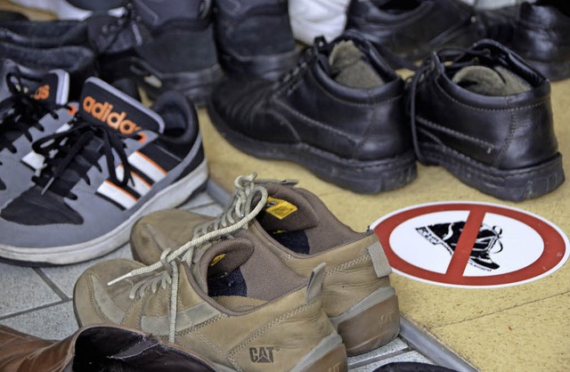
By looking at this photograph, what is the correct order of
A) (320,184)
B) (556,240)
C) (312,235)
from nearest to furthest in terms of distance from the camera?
(312,235), (556,240), (320,184)

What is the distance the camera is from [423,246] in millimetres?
2018

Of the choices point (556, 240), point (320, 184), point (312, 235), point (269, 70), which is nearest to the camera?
point (312, 235)

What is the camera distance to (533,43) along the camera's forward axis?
9.74 feet

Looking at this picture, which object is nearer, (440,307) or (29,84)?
(440,307)

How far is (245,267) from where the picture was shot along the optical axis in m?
1.52

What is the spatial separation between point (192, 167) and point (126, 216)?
10.6 inches

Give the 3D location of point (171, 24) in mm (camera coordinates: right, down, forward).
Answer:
(-397, -564, 2887)

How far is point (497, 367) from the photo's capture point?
1.59 meters

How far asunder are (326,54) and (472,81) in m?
0.42

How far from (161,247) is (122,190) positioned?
36 cm

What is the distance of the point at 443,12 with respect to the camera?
3215 mm

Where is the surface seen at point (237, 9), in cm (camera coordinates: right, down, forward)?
(-17, -64, 299)

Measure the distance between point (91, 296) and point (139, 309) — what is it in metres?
0.15

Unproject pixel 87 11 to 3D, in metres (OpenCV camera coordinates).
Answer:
(-0.92, -0.82, 3.87)

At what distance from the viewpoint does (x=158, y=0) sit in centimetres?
288

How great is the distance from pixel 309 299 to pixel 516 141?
98 cm

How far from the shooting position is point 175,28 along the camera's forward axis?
2.89 metres

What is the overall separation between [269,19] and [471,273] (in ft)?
4.73

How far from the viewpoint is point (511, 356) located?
162 cm

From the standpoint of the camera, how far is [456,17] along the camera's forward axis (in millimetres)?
3236

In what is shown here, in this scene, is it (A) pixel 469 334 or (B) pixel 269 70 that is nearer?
(A) pixel 469 334
